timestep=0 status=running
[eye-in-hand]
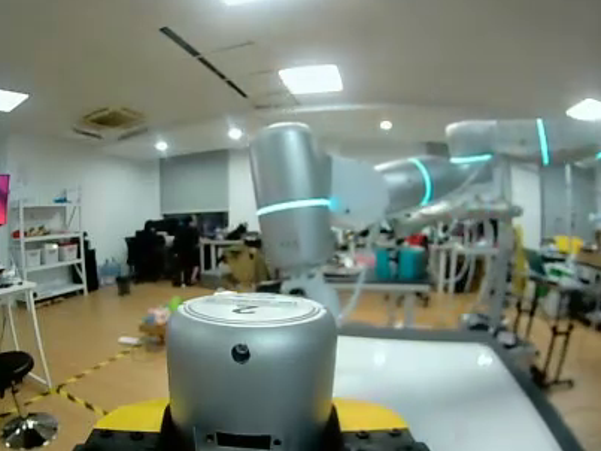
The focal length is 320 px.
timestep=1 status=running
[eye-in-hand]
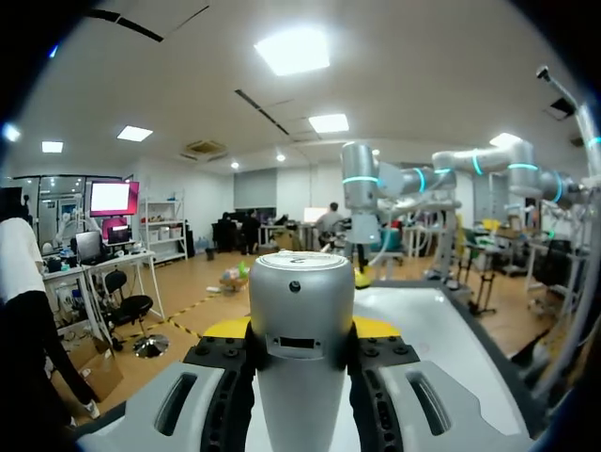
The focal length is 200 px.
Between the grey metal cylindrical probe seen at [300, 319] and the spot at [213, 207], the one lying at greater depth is the spot at [213, 207].
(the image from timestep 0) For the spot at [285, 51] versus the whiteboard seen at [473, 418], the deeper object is the spot at [285, 51].
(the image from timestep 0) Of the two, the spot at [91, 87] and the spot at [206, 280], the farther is the spot at [206, 280].
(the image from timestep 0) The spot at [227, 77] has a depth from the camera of 3.07 m.
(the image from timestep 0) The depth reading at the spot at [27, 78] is 1.98 m.
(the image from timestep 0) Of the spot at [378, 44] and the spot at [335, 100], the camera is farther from the spot at [335, 100].
